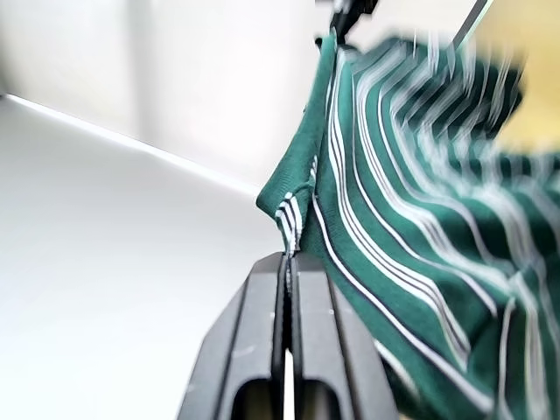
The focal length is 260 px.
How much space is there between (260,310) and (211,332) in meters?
0.013

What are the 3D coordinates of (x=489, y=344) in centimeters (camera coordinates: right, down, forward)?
(9.8, 5.6, 12.6)

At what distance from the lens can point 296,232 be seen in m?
0.099

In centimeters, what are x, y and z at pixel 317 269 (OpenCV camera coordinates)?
(1.0, 1.3, 7.9)

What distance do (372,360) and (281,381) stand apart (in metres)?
0.021

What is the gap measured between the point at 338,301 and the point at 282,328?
1.6cm

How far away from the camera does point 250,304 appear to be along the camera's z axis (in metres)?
0.069

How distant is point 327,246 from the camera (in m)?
0.110

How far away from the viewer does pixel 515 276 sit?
155mm

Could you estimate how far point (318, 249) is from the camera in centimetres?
10.6

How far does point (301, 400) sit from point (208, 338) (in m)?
0.025

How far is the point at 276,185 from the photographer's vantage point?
119 millimetres

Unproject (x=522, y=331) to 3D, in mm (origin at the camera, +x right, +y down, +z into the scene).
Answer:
(124, 54, 136)

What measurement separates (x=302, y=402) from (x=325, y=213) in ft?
0.255

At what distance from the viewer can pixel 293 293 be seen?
7.2 cm

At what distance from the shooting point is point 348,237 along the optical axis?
0.388ft

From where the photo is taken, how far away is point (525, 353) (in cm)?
12.9
